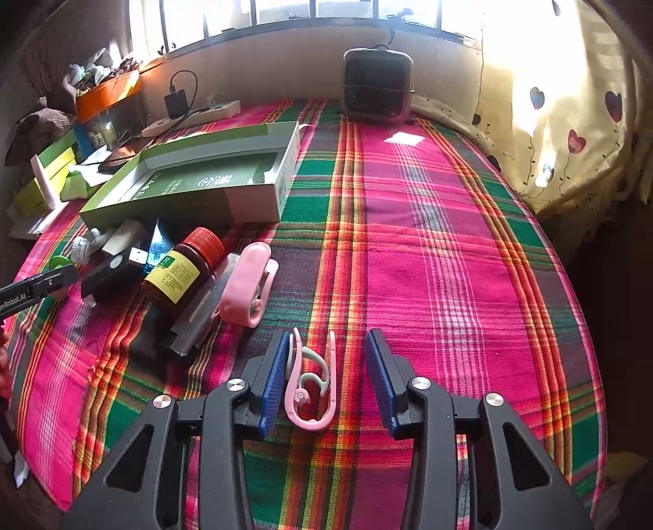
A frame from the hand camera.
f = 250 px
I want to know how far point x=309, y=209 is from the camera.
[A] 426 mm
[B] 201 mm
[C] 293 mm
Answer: B
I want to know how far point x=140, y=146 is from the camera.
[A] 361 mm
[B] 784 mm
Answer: A
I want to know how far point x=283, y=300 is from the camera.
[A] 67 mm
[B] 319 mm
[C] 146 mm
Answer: C
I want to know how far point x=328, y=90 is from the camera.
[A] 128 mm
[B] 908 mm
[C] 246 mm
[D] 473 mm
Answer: D
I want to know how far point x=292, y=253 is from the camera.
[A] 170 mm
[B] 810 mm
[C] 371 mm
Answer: A
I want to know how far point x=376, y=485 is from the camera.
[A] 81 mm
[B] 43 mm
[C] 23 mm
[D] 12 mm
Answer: A
